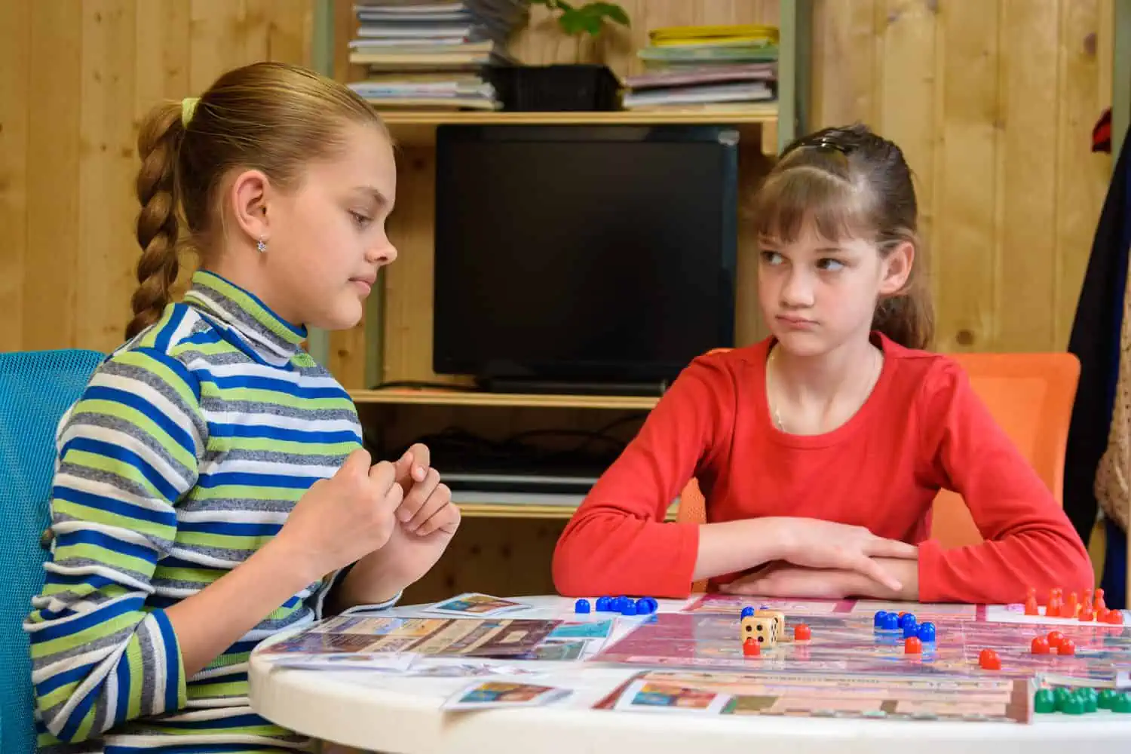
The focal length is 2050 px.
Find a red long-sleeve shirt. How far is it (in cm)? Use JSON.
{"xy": [825, 485], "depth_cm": 204.7}
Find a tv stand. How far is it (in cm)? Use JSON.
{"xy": [570, 387], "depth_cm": 314.1}
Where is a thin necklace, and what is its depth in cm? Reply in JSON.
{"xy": [773, 403], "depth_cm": 211.1}
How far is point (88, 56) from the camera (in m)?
3.54
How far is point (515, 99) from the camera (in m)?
3.12
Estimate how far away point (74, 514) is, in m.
1.56
